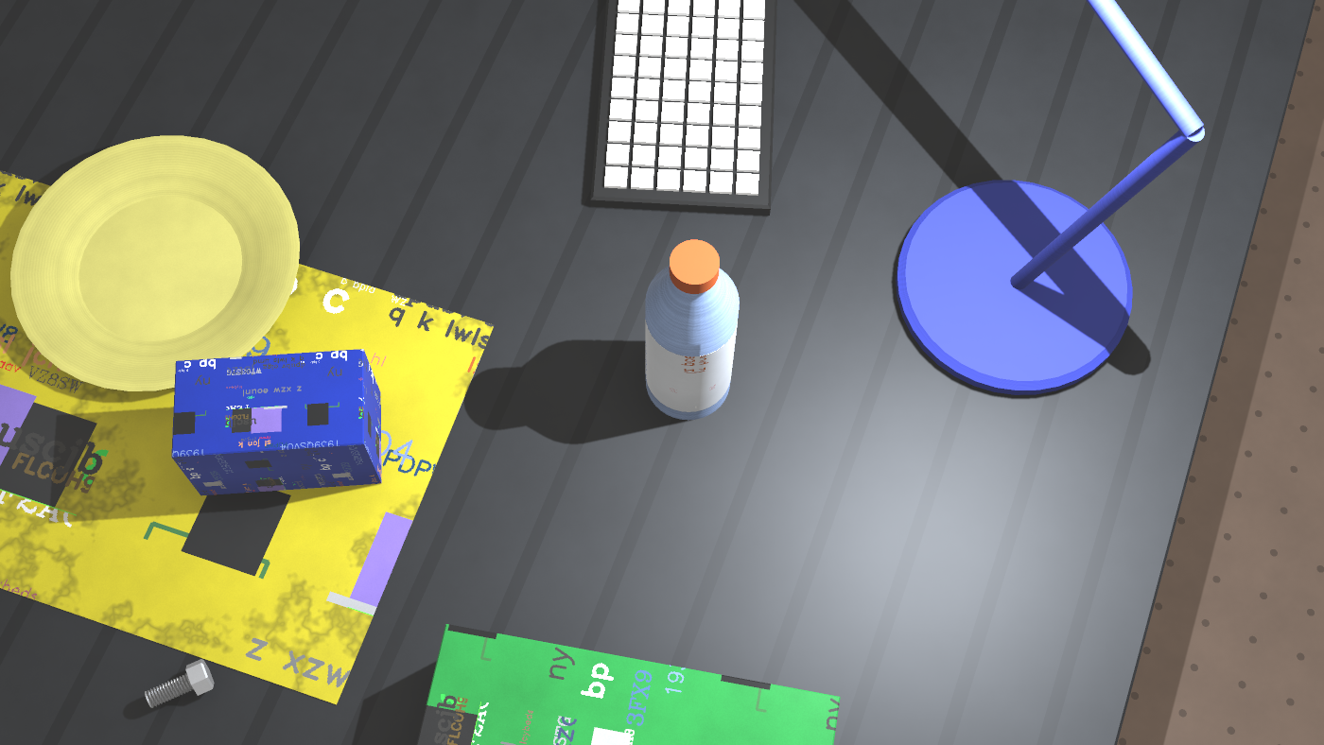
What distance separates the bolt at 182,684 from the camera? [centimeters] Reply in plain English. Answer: The z-distance from the camera to the bolt at 182,684 is 105.7 centimetres.
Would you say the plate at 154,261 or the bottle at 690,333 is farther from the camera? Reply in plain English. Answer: Of the pair the plate at 154,261 and the bottle at 690,333, the one farther out is the plate.
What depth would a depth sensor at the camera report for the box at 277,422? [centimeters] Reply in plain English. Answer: Seen from the camera, the box at 277,422 lies at a depth of 106.0 centimetres.
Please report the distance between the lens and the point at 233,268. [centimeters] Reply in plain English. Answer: Relative to the camera, the point at 233,268 sits at a depth of 118.4 centimetres.
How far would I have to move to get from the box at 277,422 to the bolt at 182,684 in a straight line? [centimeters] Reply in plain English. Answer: The 3D distance between the box at 277,422 and the bolt at 182,684 comes to 17.7 centimetres.
